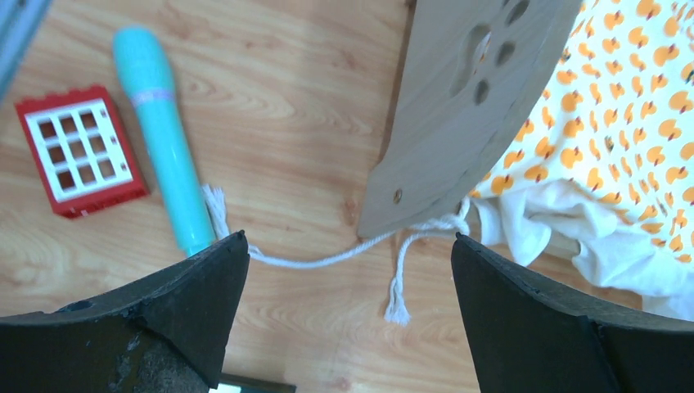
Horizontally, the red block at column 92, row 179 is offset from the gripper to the left.
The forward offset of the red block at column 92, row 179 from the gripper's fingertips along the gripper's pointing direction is 4.2 inches.
